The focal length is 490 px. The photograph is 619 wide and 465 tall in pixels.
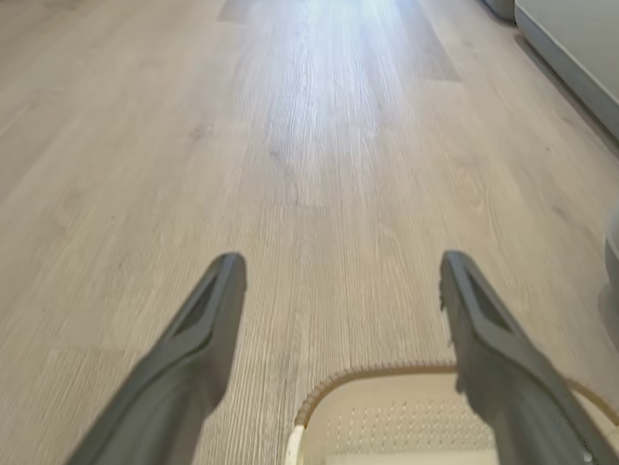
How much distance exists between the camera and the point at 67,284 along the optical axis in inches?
28.01

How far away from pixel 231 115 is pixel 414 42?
747 millimetres

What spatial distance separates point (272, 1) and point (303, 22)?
0.720 ft

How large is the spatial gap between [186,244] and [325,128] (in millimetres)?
444

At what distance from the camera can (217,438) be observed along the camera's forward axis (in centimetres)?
55.3

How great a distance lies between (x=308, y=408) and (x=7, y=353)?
16.55 inches

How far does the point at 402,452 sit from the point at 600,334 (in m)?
0.381

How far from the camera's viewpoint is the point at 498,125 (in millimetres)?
1133

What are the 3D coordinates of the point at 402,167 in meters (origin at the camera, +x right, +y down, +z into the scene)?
(0.187, -0.133, 0.969)

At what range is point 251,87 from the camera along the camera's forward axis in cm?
119.8

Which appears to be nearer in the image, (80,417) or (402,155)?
(80,417)

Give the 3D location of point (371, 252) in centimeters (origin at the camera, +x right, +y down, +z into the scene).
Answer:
(9.9, 3.1, 78.0)

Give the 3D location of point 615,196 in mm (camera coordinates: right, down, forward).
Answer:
(618, -73, 930)

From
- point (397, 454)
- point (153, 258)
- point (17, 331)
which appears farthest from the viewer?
point (153, 258)

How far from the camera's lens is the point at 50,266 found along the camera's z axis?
0.733 metres

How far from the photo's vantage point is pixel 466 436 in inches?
19.31

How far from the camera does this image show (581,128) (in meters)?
1.143

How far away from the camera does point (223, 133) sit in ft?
3.380

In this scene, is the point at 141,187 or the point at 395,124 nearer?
the point at 141,187

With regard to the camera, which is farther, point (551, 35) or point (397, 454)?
point (551, 35)

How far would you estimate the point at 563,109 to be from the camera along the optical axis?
3.986ft

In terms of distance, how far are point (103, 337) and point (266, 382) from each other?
216mm

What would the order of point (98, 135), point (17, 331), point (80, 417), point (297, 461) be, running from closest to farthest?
point (297, 461) → point (80, 417) → point (17, 331) → point (98, 135)
